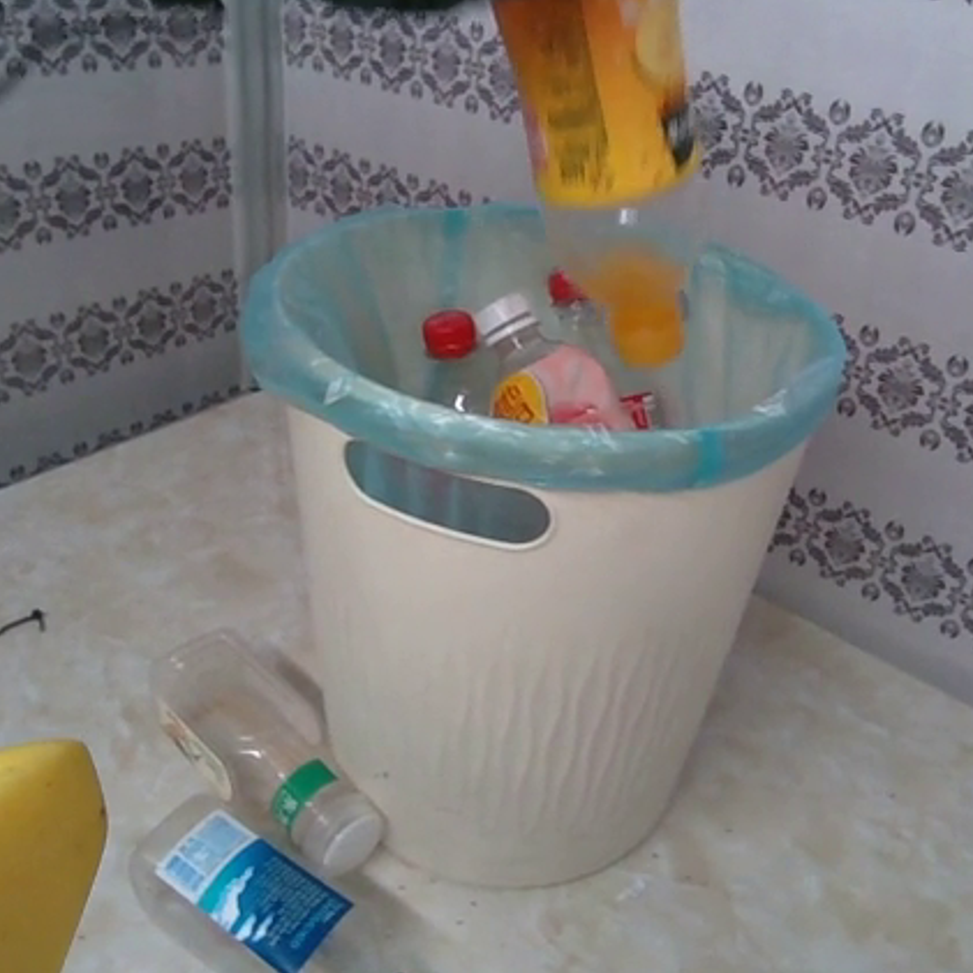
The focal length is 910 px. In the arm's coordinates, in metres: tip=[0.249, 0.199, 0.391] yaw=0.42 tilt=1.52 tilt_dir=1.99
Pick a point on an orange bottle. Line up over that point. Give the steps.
Orange bottle: pixel (604, 52)
Spot straight below the gripper: below the image
Gap right in the image ≈ 0.014 m
Gap up in the image ≈ 0.251 m
Image right, in the arm's axes = (cos(yaw), sin(yaw)) = (cos(0.42), sin(0.42)) = (0.913, 0.408)
Image up, in the arm's axes = (-sin(yaw), cos(yaw)) = (-0.408, 0.913)
Move = gap right × image right + gap up × image up = 0.014 × (0.913, 0.408) + 0.251 × (-0.408, 0.913) = (-0.090, 0.235) m
Target = tip + move = (0.249, 0.199) + (-0.090, 0.235) = (0.159, 0.434) m
Distance to move = √((-0.090)² + 0.235²) = 0.252 m
Lined up before moving (within 0.02 m)? 0.252 ≥ 0.02, so no
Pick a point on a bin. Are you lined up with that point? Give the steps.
Bin: pixel (525, 666)
Spot straight below the gripper: below the image
Gap right in the image ≈ 0.012 m
Gap up in the image ≈ 0.227 m
Image right, in the arm's axes = (cos(yaw), sin(yaw)) = (cos(0.42), sin(0.42)) = (0.913, 0.408)
Image up, in the arm's axes = (-sin(yaw), cos(yaw)) = (-0.408, 0.913)
Move = gap right × image right + gap up × image up = 0.012 × (0.913, 0.408) + 0.227 × (-0.408, 0.913) = (-0.082, 0.212) m
Target = tip + move = (0.249, 0.199) + (-0.082, 0.212) = (0.167, 0.411) m
Distance to move = √((-0.082)² + 0.212²) = 0.227 m
Lined up (within 0.02 m)? 0.227 ≥ 0.02, so no
